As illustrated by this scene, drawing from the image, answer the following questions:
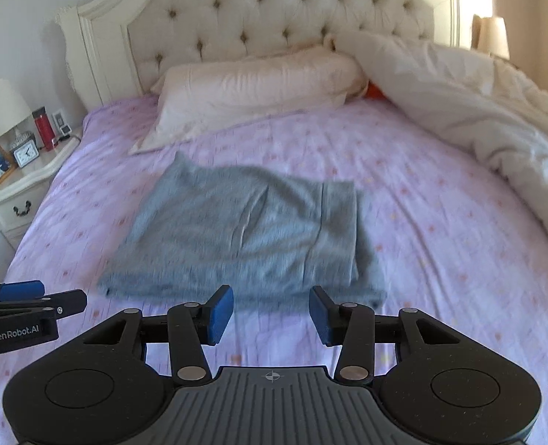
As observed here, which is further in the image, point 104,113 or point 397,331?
point 104,113

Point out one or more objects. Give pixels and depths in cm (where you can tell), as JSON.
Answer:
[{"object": "nightstand", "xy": [20, 193]}, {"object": "pillow", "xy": [252, 90], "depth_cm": 63.6}, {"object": "bunched duvet", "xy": [496, 120]}]

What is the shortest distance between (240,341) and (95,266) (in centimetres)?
24.3

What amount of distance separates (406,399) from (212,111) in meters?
0.688

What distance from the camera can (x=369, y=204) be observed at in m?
0.358

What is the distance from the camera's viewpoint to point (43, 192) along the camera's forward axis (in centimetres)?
71.4

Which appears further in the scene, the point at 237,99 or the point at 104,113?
the point at 104,113

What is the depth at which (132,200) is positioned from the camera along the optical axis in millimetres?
431

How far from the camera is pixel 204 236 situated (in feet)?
0.929

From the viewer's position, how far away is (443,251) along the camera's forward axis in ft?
0.927

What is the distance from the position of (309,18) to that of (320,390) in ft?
3.722

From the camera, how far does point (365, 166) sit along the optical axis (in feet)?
1.414

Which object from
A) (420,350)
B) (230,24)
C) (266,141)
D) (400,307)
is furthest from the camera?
(230,24)

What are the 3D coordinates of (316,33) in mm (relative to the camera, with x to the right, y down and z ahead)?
(165, -734, 869)

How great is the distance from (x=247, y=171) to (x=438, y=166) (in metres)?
0.337

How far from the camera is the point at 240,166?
384 mm

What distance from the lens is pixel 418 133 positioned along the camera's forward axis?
1.722ft

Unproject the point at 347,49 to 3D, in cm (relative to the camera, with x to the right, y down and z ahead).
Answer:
(22.4, -52.7, 69.0)
